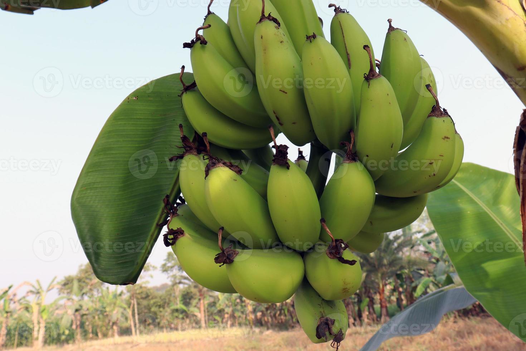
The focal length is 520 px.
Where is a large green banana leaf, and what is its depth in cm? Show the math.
Location: (129, 180)
Edge pixels: (101, 280), (161, 78)
Size in the image = √((161 − 101)² + (280 − 78)²) = 211 px
Real size ≈ 21.2 cm
Distance = focal length × real size ÷ size in the image = 520 × 21.2 ÷ 211 = 52.2 cm
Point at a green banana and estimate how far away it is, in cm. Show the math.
Location: (281, 81)
Edge pixels: (262, 0), (299, 145)
Size in the image = √((299 − 262)² + (145 − 0)²) = 150 px
Real size ≈ 12.7 cm
Distance = focal length × real size ÷ size in the image = 520 × 12.7 ÷ 150 = 44.0 cm
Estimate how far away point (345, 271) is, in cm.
41.8
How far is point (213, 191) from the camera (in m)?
0.427
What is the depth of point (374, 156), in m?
0.440
